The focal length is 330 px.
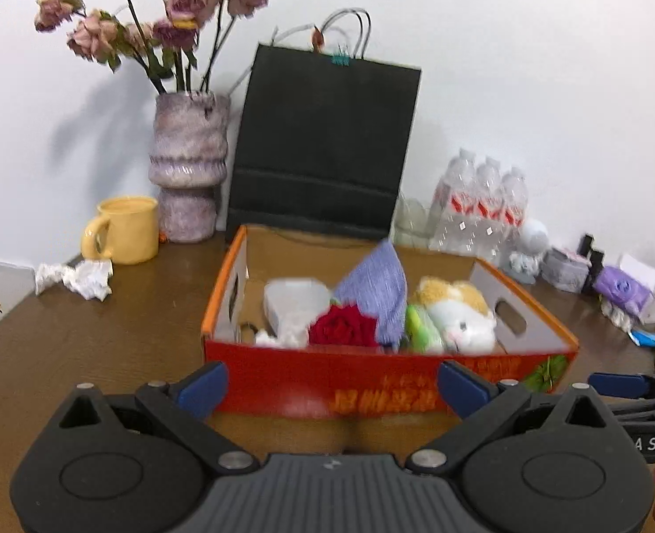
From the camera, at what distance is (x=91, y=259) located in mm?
346

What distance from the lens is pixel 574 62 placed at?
0.489m

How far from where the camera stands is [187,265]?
1.427 ft

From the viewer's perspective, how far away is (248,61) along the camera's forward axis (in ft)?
1.617

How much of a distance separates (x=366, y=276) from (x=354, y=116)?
0.859 ft

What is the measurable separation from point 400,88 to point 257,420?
1.503 feet

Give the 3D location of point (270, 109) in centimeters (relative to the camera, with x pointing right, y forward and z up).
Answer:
(-8.4, 44.2, 23.0)

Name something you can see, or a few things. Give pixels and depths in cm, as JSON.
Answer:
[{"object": "yellow mug", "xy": [127, 229], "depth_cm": 38.7}, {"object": "green packet", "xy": [419, 331], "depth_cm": 27.5}, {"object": "white-and-tan plush toy", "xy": [457, 316], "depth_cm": 30.5}, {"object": "black paper bag", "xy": [322, 145], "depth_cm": 46.5}, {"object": "lilac-blue knitted cloth", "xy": [379, 287], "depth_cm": 30.3}]

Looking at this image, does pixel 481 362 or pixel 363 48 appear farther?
pixel 363 48

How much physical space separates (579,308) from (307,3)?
0.798 metres

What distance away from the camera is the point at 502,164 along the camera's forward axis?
1.950ft

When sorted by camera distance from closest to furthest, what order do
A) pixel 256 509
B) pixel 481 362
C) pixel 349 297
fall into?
1. pixel 256 509
2. pixel 481 362
3. pixel 349 297

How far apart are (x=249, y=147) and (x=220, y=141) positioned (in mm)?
56

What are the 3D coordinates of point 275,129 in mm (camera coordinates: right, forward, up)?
(-77, 453, 202)

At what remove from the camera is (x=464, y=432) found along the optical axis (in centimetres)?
6.7

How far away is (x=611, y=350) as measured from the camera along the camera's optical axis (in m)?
0.391

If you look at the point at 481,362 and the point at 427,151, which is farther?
the point at 427,151

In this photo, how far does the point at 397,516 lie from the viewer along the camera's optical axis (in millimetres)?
41
